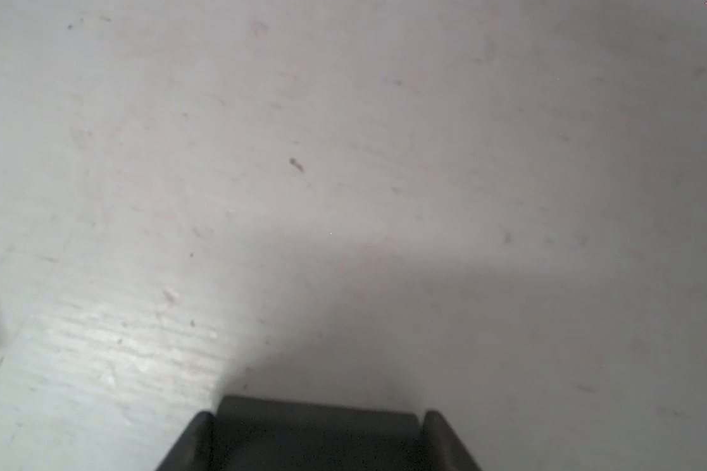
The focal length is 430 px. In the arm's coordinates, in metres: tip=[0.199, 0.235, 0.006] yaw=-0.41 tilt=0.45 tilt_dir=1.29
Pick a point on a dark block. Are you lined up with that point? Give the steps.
Dark block: at (312, 470)
Where the gripper would land: (313, 437)
Gap right in the image ≈ 0.001 m
Gap up in the image ≈ 0.000 m
Image right, in the arm's axes = (cos(yaw), sin(yaw)) = (cos(-0.41), sin(-0.41)) = (0.917, -0.399)
Image up, in the arm's axes = (-sin(yaw), cos(yaw)) = (0.399, 0.917)
Move = gap right · image right + gap up · image up = 0.001 · (0.917, -0.399) + 0.000 · (0.399, 0.917) = (0.001, 0.000) m
Target = tip + move = (0.199, 0.235) + (0.001, 0.000) = (0.200, 0.235) m
Length of the move = √(0.001² + 0.000²) = 0.001 m
Lined up (within 0.02 m)? 0.001 < 0.02, so yes
